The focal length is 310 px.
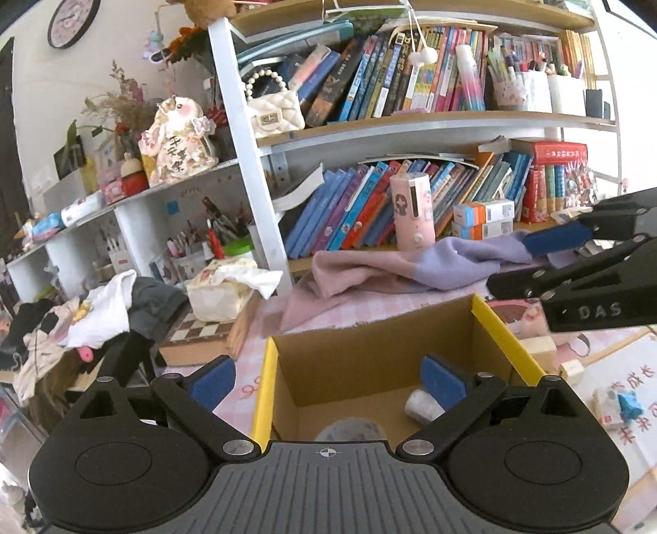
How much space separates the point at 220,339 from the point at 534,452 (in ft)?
1.552

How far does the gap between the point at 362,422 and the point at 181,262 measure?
2.286 ft

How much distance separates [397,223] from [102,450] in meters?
0.622

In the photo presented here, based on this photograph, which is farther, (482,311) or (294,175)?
(294,175)

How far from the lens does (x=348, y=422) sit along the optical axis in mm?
288

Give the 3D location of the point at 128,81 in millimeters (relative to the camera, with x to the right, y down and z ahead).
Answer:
(-538, -539, 549)

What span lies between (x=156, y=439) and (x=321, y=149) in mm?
819

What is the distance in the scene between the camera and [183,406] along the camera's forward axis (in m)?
0.074

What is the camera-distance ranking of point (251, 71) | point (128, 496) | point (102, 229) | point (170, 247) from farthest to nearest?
point (102, 229) > point (170, 247) > point (251, 71) > point (128, 496)

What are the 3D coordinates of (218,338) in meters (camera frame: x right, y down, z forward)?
(-0.181, 0.088, 0.467)

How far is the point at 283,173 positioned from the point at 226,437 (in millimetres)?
828

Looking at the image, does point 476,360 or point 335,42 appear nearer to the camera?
point 476,360

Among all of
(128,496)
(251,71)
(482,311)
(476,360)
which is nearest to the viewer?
(128,496)

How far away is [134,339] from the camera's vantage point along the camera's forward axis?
1.823ft

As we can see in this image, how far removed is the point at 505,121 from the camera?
0.582 metres

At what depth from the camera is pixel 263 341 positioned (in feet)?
1.706

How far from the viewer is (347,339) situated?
0.325 metres

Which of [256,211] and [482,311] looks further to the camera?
[256,211]

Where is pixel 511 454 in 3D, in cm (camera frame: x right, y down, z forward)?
(3.9, 3.7, 5.0)

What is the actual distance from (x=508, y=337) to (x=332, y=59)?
1.964ft

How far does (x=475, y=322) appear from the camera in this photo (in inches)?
12.48

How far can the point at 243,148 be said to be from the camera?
1.728 feet

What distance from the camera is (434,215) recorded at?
660 mm
